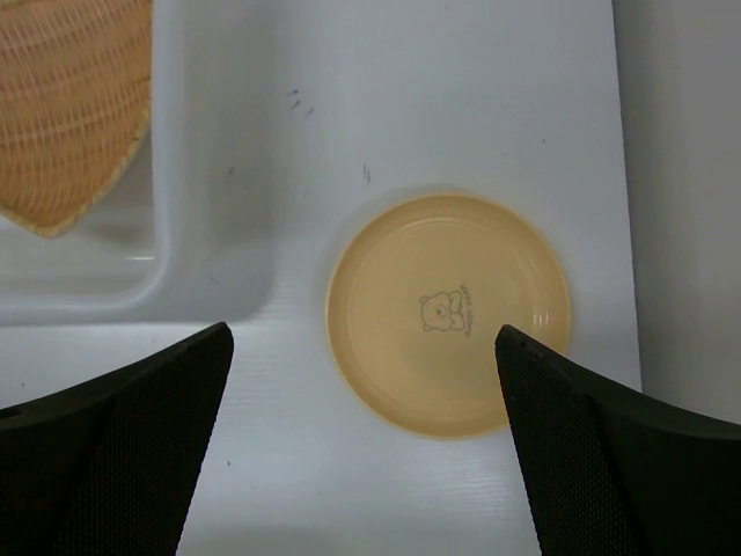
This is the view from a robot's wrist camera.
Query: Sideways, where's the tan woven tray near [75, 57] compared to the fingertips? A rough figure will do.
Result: 239 mm left
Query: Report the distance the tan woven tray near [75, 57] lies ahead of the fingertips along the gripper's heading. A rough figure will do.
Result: approximately 279 mm
